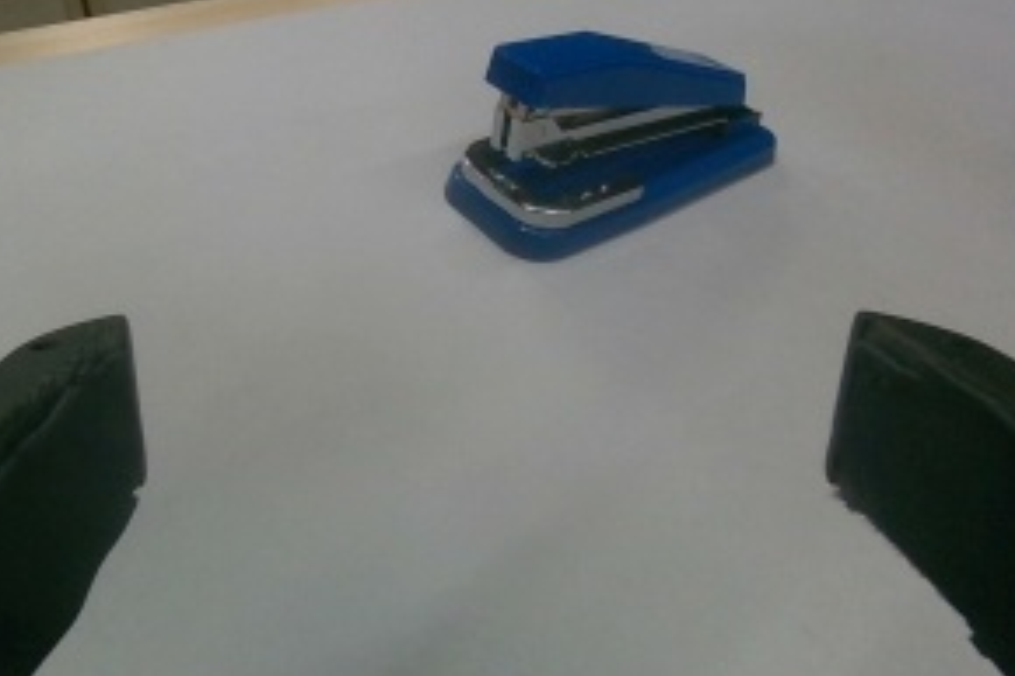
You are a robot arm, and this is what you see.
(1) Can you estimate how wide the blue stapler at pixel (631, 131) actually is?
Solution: approximately 2.7in
